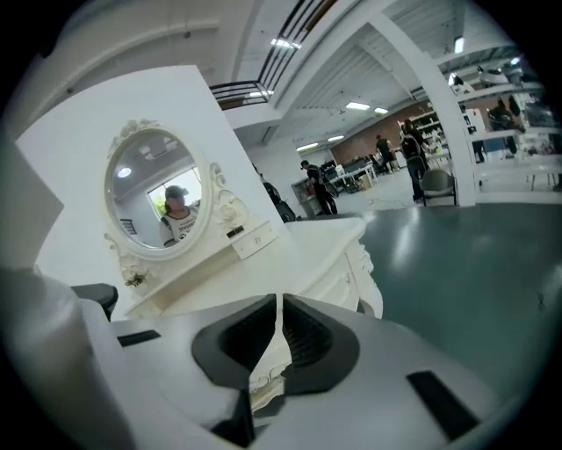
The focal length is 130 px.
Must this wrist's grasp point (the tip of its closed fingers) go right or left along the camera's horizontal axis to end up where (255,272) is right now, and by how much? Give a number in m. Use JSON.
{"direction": "left", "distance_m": 0.064}

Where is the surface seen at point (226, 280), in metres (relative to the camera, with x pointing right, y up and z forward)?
(-0.172, -0.168, 0.373)

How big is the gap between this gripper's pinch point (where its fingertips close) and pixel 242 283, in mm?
249

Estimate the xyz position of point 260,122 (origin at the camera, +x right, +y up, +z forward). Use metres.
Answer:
(-0.434, 2.023, 2.156)

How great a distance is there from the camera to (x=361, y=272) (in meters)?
0.33

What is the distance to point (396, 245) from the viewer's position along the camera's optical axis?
3.762ft

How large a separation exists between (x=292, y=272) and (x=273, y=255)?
13.2 cm

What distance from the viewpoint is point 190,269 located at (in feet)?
1.27

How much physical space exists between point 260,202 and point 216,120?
0.49 metres

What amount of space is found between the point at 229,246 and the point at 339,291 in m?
0.37

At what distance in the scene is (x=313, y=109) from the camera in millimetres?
2630

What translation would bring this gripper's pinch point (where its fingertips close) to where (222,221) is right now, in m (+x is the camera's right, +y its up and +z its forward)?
(-0.250, 0.073, 0.429)

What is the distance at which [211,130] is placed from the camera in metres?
0.51

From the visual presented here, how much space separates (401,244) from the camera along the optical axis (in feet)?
3.63

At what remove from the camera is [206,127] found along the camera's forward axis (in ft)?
1.63

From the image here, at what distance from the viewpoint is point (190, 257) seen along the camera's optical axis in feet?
1.58

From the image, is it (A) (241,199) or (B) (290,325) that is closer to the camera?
(B) (290,325)

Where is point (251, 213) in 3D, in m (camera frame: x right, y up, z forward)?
(-0.142, 0.061, 0.589)

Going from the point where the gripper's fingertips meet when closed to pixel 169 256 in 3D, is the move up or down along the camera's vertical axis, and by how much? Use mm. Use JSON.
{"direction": "down", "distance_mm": 67}

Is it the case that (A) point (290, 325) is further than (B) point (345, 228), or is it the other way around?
(B) point (345, 228)

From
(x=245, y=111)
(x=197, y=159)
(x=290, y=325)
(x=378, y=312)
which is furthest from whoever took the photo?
(x=245, y=111)

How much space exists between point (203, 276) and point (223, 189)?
373 millimetres

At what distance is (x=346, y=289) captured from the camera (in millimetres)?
284

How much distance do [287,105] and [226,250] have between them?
2954 mm

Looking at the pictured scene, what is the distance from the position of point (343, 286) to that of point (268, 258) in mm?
219

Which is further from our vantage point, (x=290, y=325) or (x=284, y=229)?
(x=284, y=229)

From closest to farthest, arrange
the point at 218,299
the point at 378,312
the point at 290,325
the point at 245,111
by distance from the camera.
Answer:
the point at 290,325
the point at 218,299
the point at 378,312
the point at 245,111
